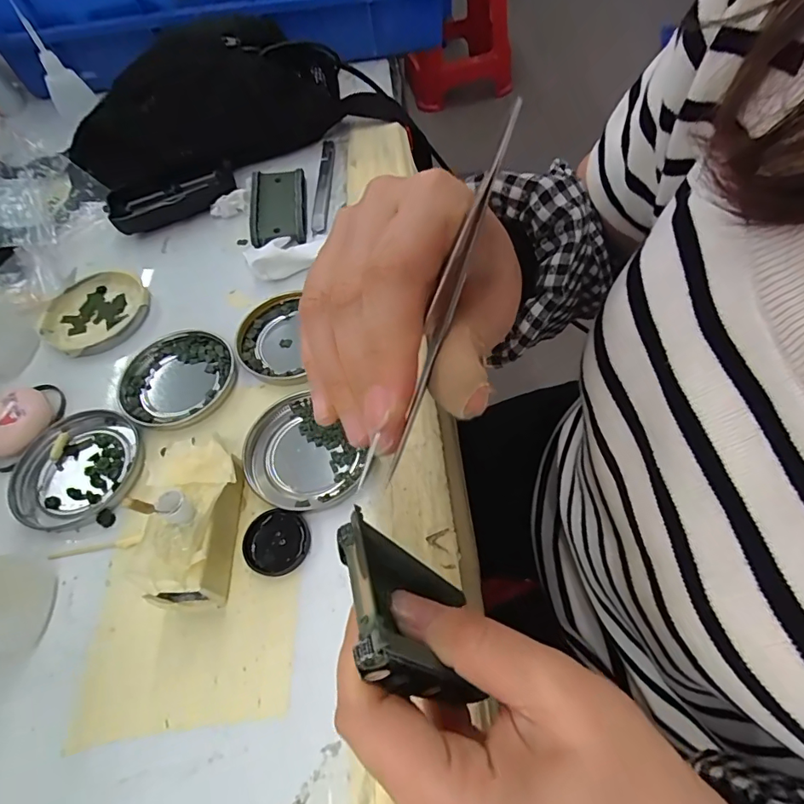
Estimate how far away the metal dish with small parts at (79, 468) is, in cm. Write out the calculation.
Edges: (12, 470), (141, 470)
Physical size ≈ 8.2 cm
Apparent size = 141 - 12 = 129 px
Focal length ≈ 490 px
Distance from the camera = focal length * physical size / apparent size = 490 * 8.2 / 129 = 31.1 cm
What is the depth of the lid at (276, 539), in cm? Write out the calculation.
Edges: (242, 542), (311, 542)
Physical size ≈ 3.8 cm
Apparent size = 311 - 242 = 69 px
Distance from the camera = focal length * physical size / apparent size = 490 * 3.8 / 69 = 27.0 cm
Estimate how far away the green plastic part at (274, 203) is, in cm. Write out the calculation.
Edges: (259, 171), (259, 248)
Physical size ≈ 6.7 cm
Apparent size = 248 - 171 = 77 px
Distance from the camera = focal length * physical size / apparent size = 490 * 6.7 / 77 = 42.6 cm
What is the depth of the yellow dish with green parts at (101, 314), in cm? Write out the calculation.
Edges: (48, 343), (143, 283)
Physical size ≈ 8.8 cm
Apparent size = sqrt((143 - 48)^2 + (343 - 283)^2) = 112 px
Distance from the camera = focal length * physical size / apparent size = 490 * 8.8 / 112 = 38.5 cm
